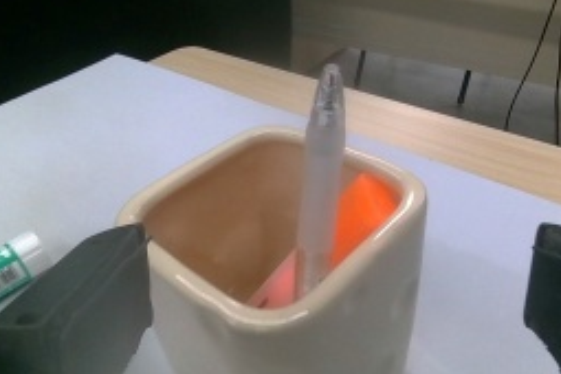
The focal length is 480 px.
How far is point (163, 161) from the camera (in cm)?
37.1
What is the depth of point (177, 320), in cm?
14.6
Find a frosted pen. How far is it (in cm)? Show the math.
Position in the image: (324, 146)
Opposite edges: (303, 180), (338, 183)
Size in the image = √((338 - 303)² + (183 - 180)²) = 35 px
Actual size ≈ 1.0 cm
Distance = focal length · actual size / size in the image = 480 · 1.0 / 35 = 13.7 cm
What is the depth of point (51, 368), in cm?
6.1
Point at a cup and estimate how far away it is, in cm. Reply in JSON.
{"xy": [289, 372], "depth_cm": 12.7}
